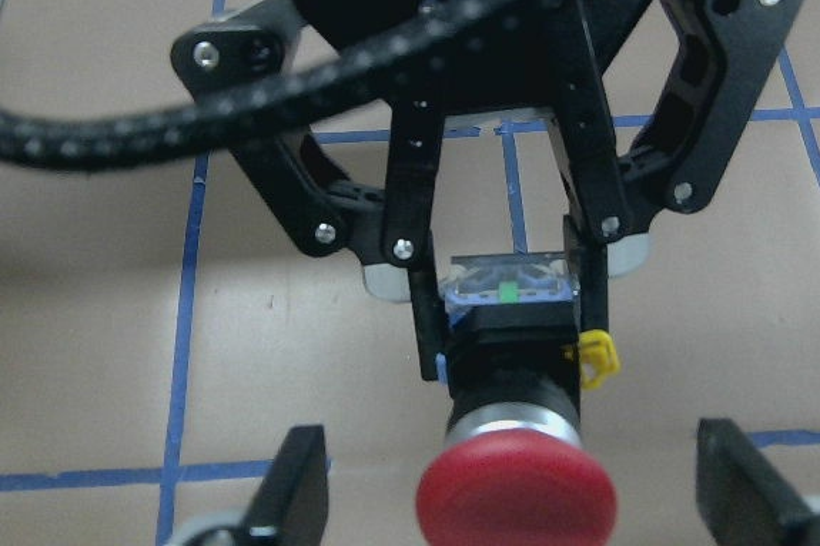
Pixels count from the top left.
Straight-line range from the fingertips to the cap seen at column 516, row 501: 4 cm.
